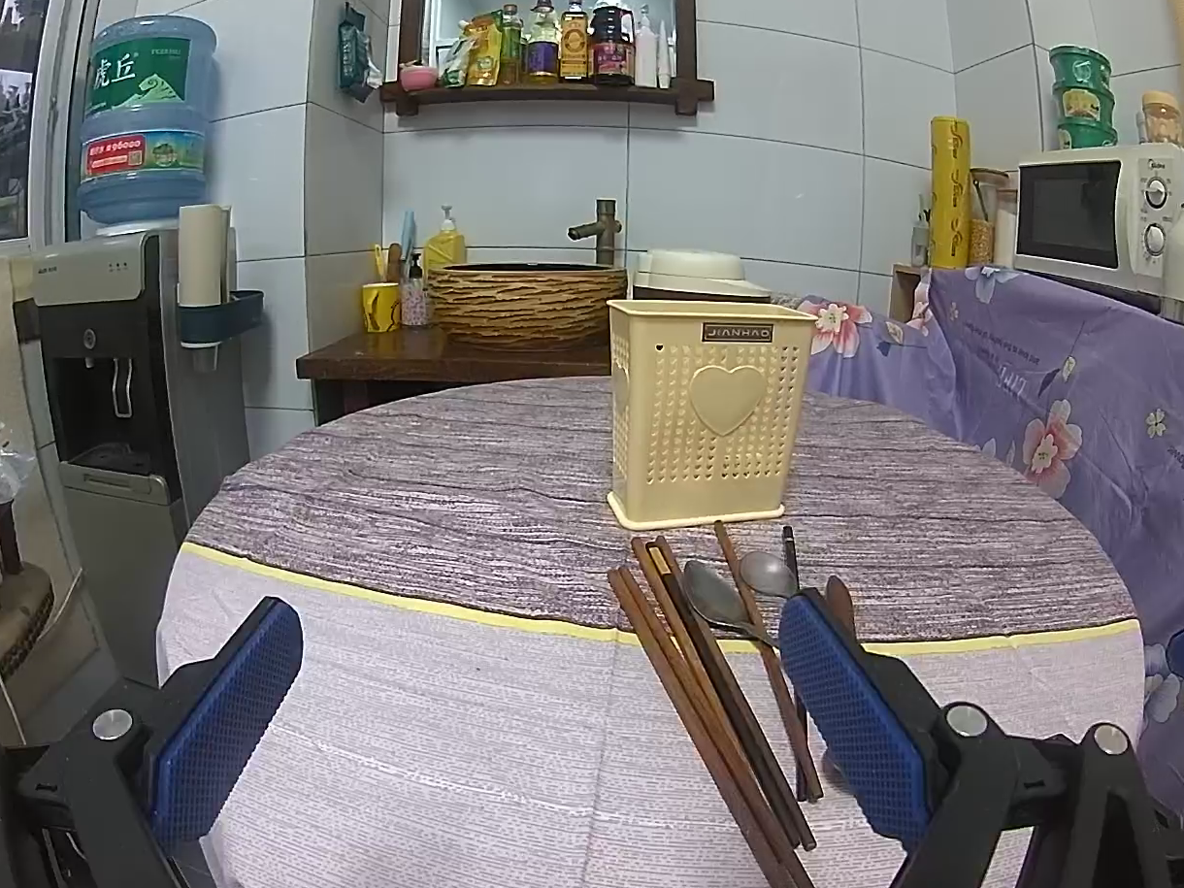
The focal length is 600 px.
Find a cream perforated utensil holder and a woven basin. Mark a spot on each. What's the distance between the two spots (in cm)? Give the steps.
Cream perforated utensil holder: pixel (708, 378), depth ≈ 38.5 cm
Woven basin: pixel (487, 304), depth ≈ 99.2 cm
Offset across the image ≈ 26.8 cm
Depth offset = 99.2 − 38.5 = 60.7 cm
Distance = √(offset across the image² + depth offset²) = √(26.8² + 60.7²) = 66.4 cm
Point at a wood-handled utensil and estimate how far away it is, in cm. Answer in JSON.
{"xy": [794, 725], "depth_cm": 22.7}
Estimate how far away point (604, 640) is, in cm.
29.9
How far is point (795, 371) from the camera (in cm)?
39.2
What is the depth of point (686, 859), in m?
0.17
